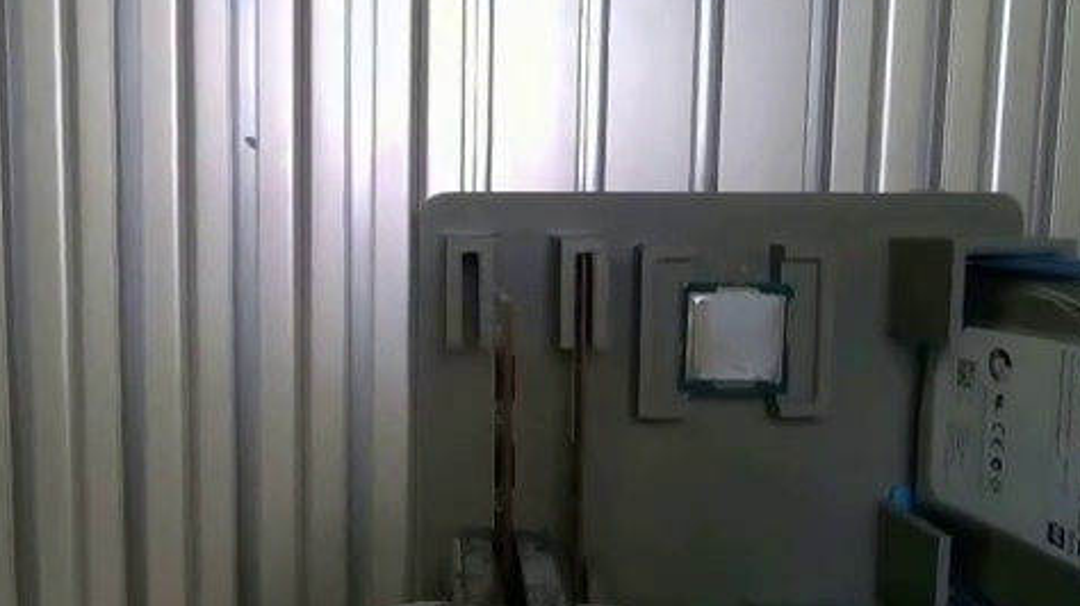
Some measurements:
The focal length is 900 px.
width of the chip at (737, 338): 32 mm
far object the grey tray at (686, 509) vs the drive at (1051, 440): the grey tray
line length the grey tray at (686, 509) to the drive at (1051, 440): 111 mm
